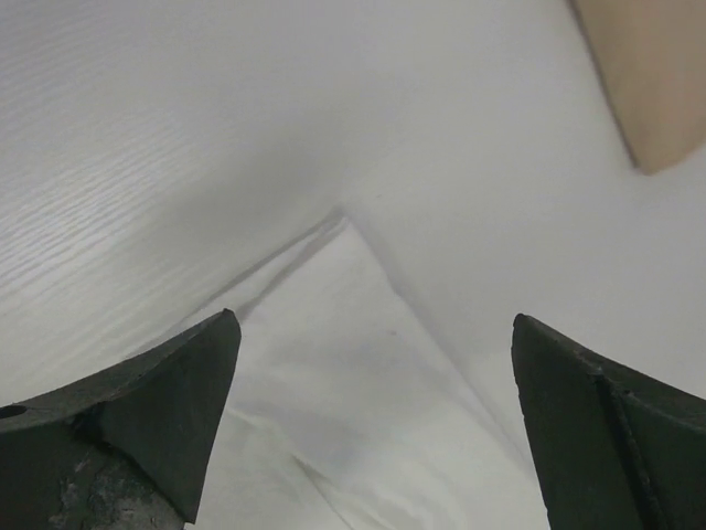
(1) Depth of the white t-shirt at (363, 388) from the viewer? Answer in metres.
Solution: 0.29 m.
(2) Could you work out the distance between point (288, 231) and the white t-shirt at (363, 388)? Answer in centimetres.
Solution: 10 cm.
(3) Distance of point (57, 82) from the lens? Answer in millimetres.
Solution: 220 mm.
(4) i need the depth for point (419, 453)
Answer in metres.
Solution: 0.31 m.
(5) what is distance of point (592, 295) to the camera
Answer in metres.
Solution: 0.35 m.
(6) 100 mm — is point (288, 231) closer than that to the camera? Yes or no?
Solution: No.
